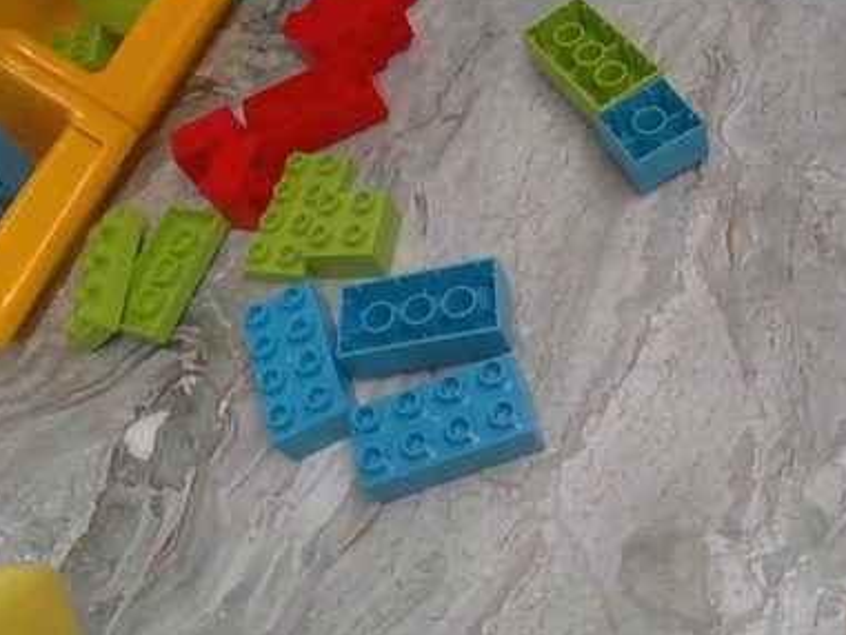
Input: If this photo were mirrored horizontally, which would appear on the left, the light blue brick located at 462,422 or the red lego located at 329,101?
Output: The light blue brick.
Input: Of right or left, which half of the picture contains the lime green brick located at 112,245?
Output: Left.
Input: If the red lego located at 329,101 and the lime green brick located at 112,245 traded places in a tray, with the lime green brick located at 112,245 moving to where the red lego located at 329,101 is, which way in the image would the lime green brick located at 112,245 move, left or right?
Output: Right.
